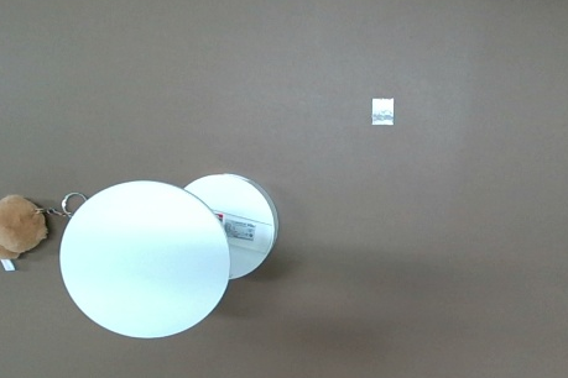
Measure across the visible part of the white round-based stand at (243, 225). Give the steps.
Physical size ≈ 10.5 cm
Endpoints: (218, 174), (261, 260)
Size in the image = √((261 - 218)² + (260 - 174)²) = 96 px
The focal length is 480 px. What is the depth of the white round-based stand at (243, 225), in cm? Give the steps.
Distance from the camera = focal length × physical size / size in the image = 480 × 10.5 / 96 = 52.5 cm
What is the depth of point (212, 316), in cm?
57.5
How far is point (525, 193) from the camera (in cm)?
55.4
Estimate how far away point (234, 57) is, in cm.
53.3
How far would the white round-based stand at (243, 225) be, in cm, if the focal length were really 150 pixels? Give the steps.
Distance from the camera = focal length × physical size / size in the image = 150 × 10.5 / 96 = 16.4 cm
